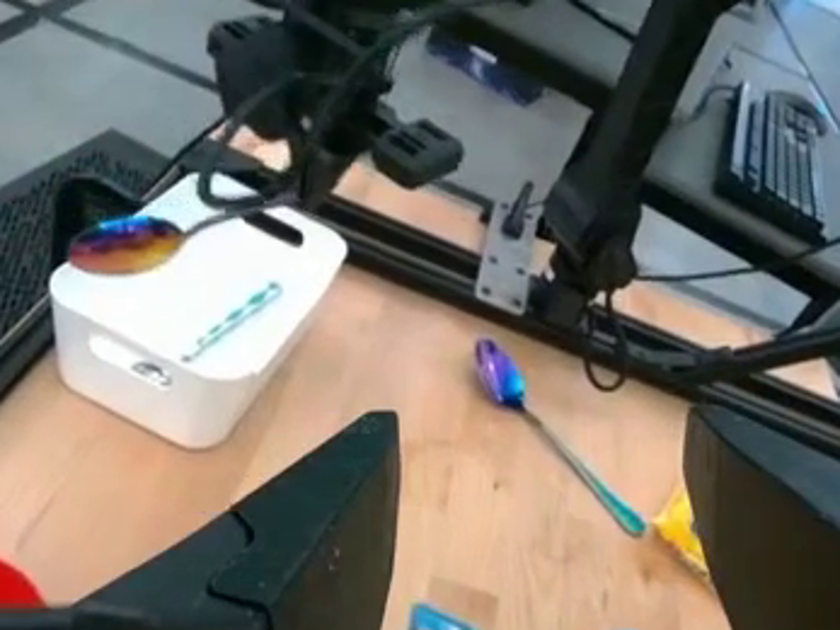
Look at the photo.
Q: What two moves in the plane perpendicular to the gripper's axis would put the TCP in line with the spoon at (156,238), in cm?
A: left by 20.0 and down by 7.4
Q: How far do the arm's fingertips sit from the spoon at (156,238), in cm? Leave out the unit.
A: 42.2
